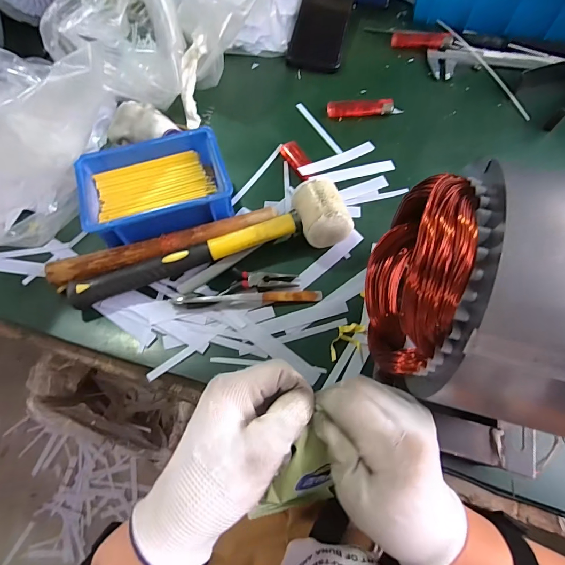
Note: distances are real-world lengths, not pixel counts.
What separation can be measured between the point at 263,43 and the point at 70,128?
0.314m

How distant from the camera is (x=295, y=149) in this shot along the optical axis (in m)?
0.429

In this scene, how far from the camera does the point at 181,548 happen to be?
0.173 metres

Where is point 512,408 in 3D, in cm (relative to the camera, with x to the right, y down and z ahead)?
(15.4, 8.5, 23.6)

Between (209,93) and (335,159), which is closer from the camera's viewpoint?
(335,159)

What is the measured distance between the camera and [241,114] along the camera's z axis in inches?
18.80

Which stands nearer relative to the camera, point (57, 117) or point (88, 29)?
point (57, 117)

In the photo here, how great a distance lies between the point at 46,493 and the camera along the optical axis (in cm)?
98.9

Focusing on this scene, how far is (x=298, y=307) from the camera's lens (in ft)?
1.169

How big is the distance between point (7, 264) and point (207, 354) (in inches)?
9.51

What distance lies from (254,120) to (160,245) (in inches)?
9.11

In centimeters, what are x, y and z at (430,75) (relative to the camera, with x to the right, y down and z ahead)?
(20.8, -29.2, 49.5)

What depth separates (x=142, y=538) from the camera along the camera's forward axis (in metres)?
0.175

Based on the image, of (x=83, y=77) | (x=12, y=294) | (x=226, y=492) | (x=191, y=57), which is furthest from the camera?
(x=191, y=57)

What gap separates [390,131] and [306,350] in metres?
0.304

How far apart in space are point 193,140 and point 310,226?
164 mm

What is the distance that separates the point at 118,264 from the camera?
35.2 cm

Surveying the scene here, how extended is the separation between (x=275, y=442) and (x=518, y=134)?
1.603 ft

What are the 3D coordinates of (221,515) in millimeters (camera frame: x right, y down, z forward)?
(-31, 117, 176)

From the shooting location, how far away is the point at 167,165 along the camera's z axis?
38.7 cm

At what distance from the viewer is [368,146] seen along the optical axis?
0.438 meters

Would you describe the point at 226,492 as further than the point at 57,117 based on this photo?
No

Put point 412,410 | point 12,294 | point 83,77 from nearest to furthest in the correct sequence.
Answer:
point 412,410
point 83,77
point 12,294
